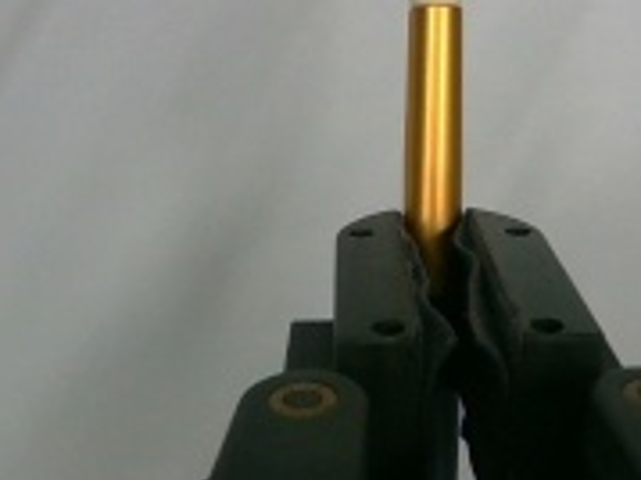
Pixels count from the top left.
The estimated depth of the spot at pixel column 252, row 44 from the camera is 15 centimeters.
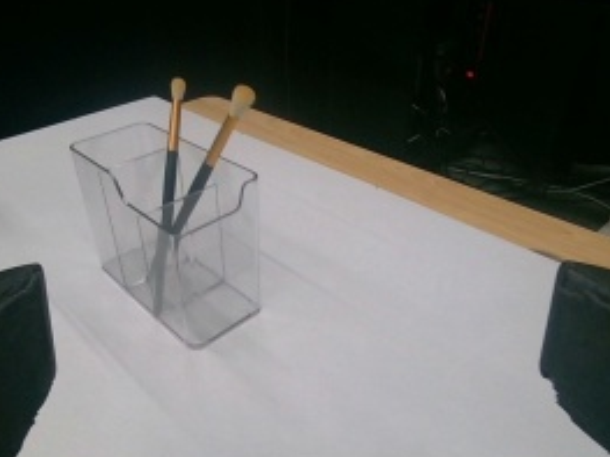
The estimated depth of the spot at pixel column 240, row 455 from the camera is 25 centimeters.
